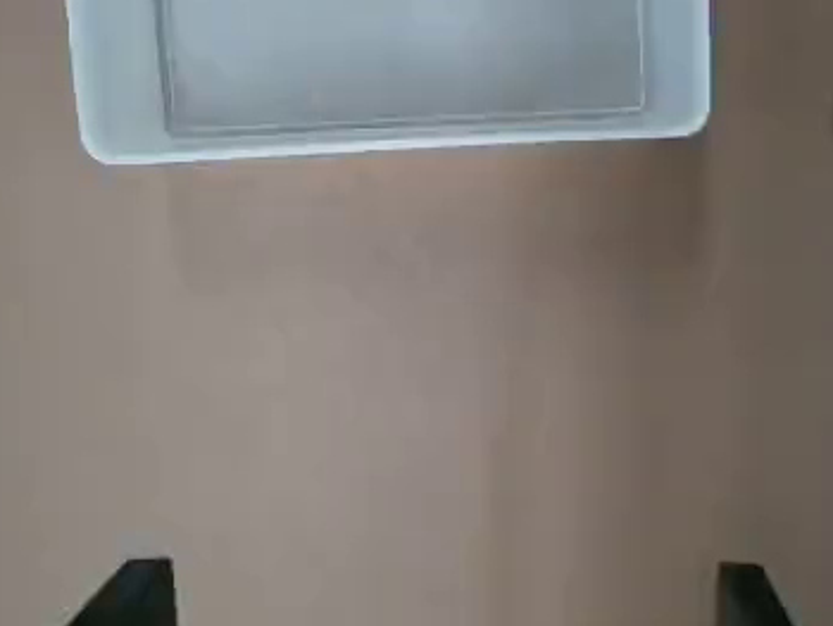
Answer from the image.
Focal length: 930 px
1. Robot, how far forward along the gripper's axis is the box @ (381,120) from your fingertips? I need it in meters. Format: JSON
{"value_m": 0.430}
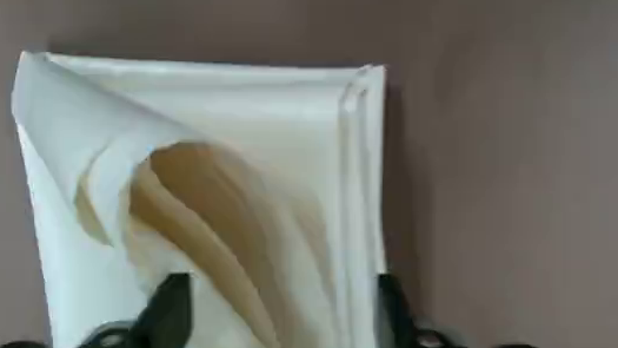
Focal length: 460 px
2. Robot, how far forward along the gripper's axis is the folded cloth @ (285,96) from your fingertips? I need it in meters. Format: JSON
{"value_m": 0.068}
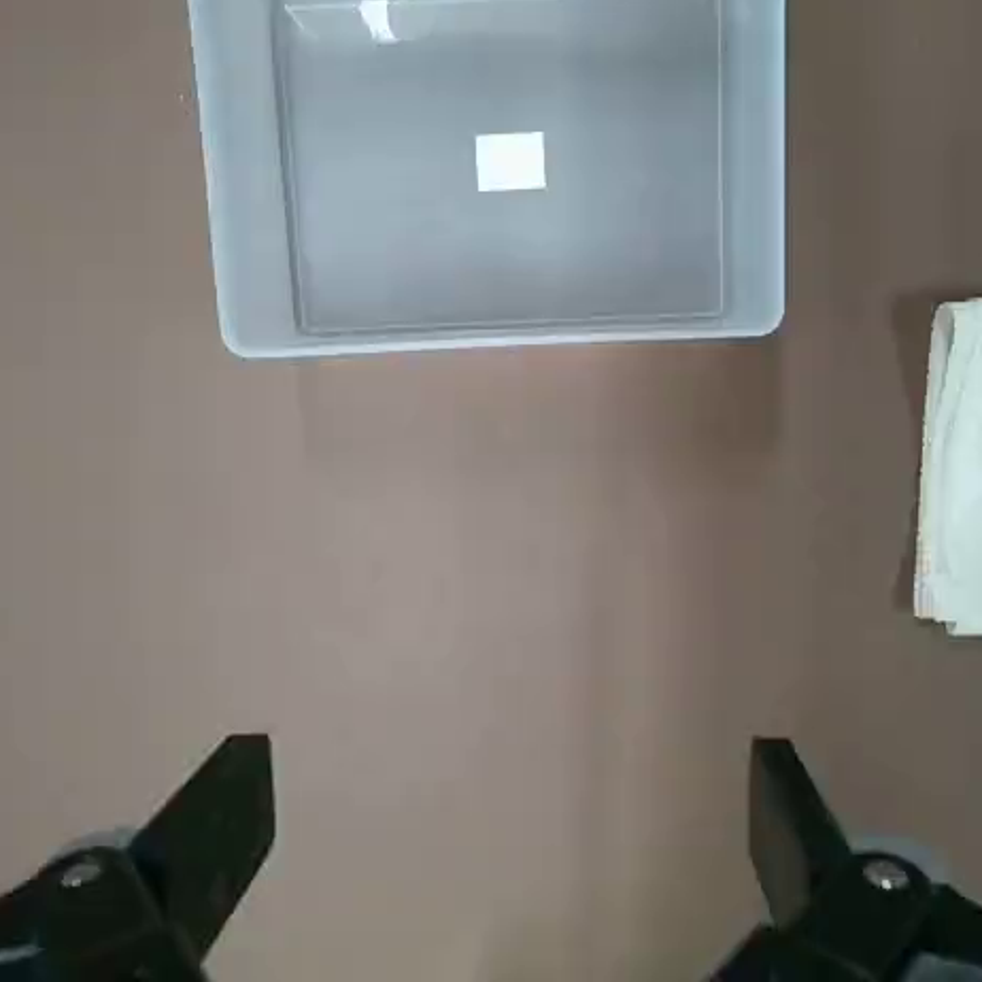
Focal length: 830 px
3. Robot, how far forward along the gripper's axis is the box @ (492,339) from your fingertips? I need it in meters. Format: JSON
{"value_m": 0.333}
